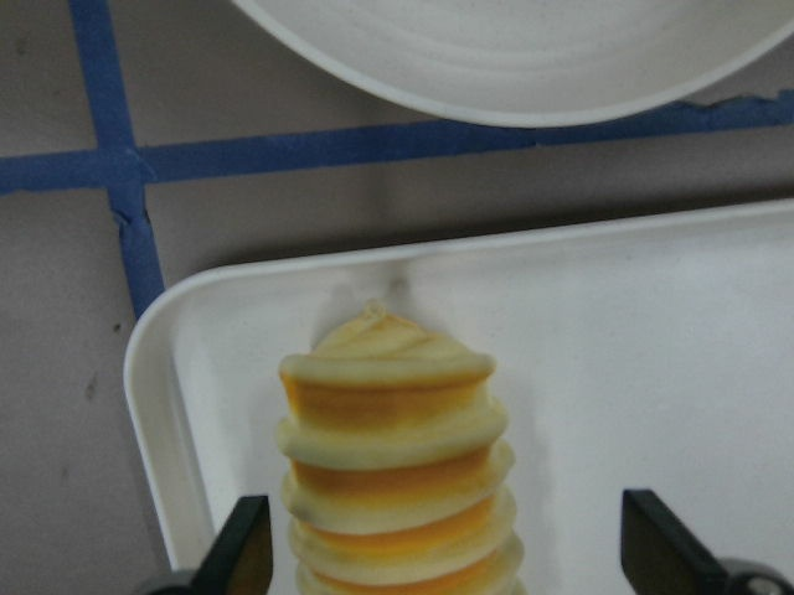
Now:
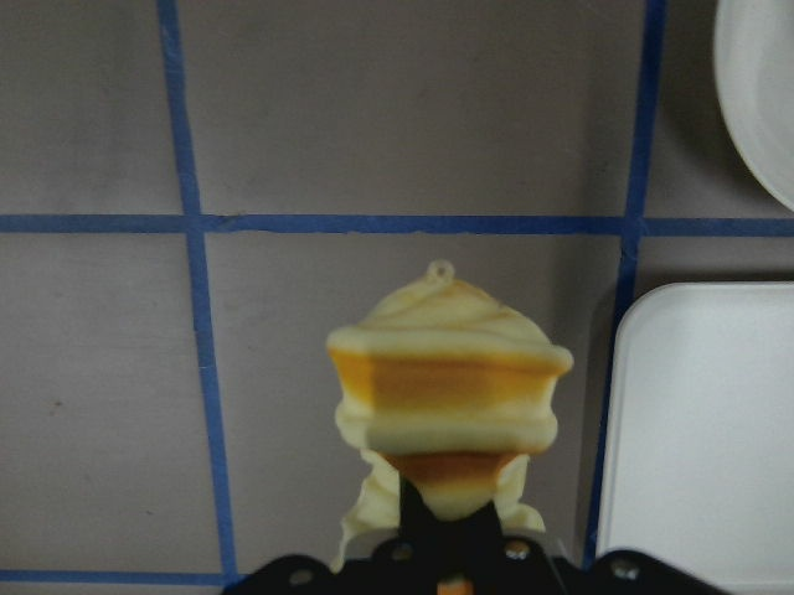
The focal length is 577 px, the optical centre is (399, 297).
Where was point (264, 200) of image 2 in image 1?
out of view
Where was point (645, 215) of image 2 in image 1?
[138, 142]
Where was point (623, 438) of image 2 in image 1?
hidden
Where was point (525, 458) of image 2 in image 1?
moved
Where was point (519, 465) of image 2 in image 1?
moved
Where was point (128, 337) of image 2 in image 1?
out of view
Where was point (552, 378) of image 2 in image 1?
moved
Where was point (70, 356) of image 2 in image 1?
out of view
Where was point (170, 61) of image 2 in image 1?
out of view
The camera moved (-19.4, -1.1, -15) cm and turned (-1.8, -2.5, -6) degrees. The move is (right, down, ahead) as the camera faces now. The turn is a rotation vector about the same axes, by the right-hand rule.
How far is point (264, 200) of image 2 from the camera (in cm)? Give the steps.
In image 1: out of view, so can't triangulate
Estimated depth: about 31.0 cm
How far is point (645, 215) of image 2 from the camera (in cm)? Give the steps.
In image 1: (138, 142)
Lens distortion: small
Corrected for the turn = (138, 142) rotated by (1.8, 2.5, 6) degrees = (184, 100)
Shift in x = 184 - 645 = -461 px
Pixels from centre = 184 - 399 = -215 px
Depth = (focal length * move right - pixels from centre * move ahead) / shift = (577 * (-19.4) - (-215) * (-15)) / (-461) = (-11193.8 - 3225) / (-461) = -14418.8 / (-461) = 31.3 cm
